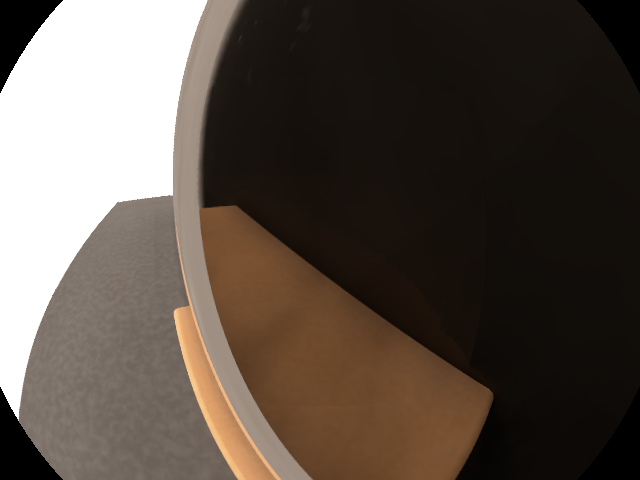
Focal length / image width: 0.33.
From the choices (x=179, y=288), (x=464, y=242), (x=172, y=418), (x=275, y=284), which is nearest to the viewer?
(x=464, y=242)

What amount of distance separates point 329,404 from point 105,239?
267.0 cm

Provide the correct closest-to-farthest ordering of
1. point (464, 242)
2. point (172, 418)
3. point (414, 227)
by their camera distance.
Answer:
point (464, 242) < point (414, 227) < point (172, 418)

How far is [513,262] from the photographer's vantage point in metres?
0.076

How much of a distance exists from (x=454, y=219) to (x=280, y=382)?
12.8 cm

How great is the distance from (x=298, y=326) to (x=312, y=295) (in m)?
0.038

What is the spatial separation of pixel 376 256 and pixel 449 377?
0.100 metres

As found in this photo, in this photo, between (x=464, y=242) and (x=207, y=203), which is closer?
(x=464, y=242)

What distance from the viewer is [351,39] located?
125mm

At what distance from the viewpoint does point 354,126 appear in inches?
5.71

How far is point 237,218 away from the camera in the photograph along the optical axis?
316mm

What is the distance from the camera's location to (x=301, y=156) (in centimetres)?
20.2

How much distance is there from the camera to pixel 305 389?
0.294 ft

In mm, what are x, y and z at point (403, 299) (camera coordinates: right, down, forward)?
(58, 41, 135)

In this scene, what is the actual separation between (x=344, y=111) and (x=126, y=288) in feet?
5.324

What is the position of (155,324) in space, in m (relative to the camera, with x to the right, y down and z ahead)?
(-0.879, 0.452, 0.830)

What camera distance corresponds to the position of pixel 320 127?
0.571 ft

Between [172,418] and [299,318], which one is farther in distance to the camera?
[172,418]

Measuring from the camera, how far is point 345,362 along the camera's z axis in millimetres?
109

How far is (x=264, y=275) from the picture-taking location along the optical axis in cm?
18.4

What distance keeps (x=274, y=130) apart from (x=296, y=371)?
0.255 meters

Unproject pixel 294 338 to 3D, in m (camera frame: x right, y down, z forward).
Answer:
(-0.016, 0.062, 0.123)

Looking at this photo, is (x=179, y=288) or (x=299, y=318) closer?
(x=299, y=318)
